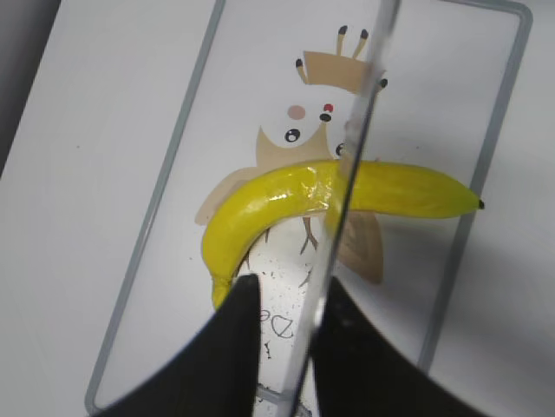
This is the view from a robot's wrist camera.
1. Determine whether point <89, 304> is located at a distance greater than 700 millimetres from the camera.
no
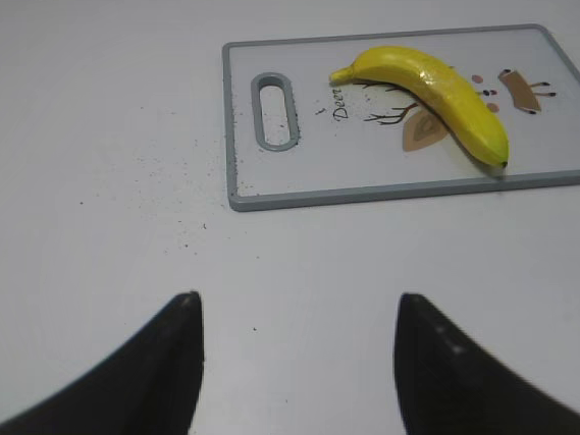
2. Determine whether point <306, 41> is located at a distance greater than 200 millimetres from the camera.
yes
